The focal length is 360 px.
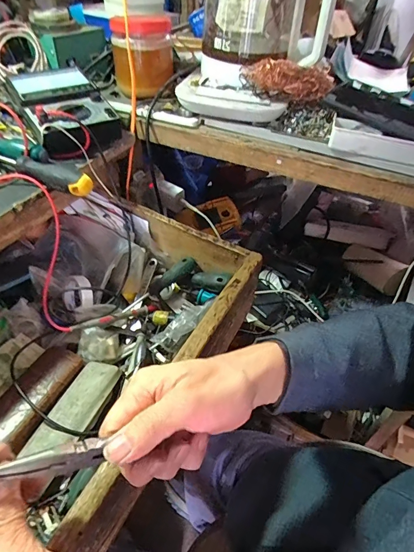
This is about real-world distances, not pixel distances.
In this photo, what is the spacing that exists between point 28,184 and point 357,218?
70.4cm

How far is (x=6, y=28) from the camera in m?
0.559

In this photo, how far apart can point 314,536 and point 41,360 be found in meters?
0.363

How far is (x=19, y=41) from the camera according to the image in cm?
60.8

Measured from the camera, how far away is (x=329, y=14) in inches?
18.53

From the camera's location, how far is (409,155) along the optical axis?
1.469 feet

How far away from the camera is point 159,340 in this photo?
0.455 meters

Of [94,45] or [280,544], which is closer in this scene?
[280,544]

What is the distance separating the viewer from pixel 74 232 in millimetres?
565

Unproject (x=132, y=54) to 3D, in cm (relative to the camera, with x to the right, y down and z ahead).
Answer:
(-10.8, -32.2, 52.9)

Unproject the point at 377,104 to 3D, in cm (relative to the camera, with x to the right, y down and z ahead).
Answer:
(25.5, -25.7, 54.5)

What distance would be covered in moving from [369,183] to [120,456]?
1.378 ft

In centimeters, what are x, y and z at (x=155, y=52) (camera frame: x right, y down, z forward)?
(-8.1, -35.2, 57.1)

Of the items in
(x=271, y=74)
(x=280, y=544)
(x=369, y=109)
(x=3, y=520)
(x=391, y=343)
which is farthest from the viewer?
(x=369, y=109)

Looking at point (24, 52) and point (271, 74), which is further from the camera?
point (24, 52)

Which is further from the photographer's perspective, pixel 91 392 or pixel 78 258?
pixel 78 258

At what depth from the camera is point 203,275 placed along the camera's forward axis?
534 millimetres

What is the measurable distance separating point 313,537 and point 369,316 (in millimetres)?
237

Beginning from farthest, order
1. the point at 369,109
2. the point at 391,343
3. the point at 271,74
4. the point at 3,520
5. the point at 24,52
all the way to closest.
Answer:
the point at 24,52 > the point at 369,109 > the point at 271,74 > the point at 391,343 > the point at 3,520

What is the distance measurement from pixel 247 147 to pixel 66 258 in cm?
30.4

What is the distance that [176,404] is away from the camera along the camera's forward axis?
0.798 feet

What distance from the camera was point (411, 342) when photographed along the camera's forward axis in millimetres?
349

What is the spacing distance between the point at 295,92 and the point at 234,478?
1.798 feet
